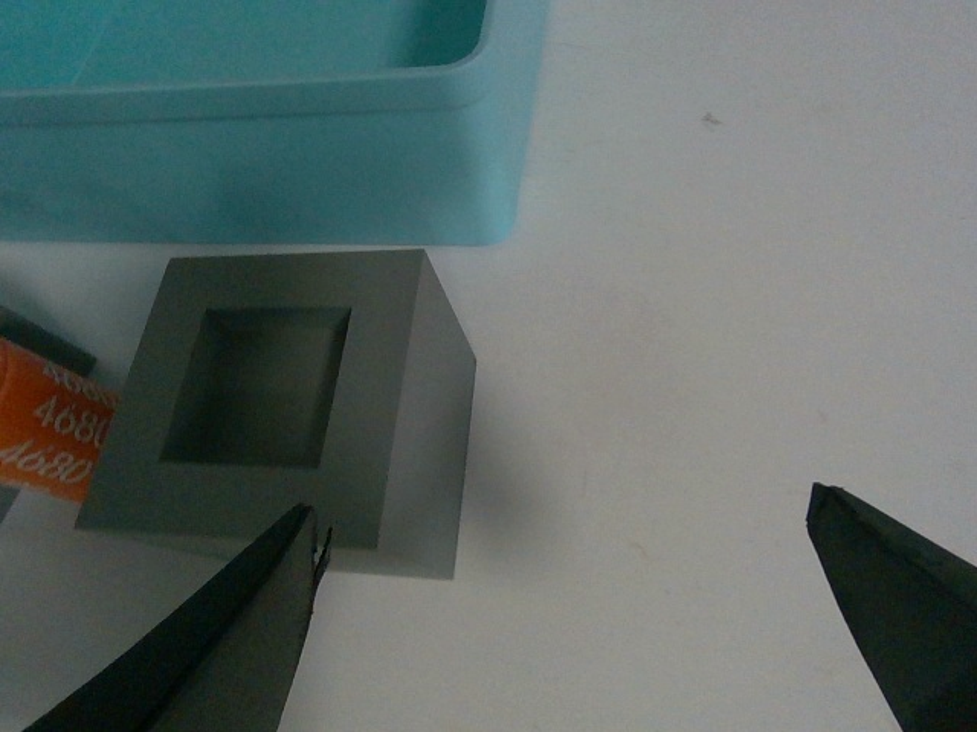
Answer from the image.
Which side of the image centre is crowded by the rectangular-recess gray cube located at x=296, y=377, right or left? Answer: Left
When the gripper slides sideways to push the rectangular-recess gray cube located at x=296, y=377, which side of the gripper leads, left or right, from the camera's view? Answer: Left
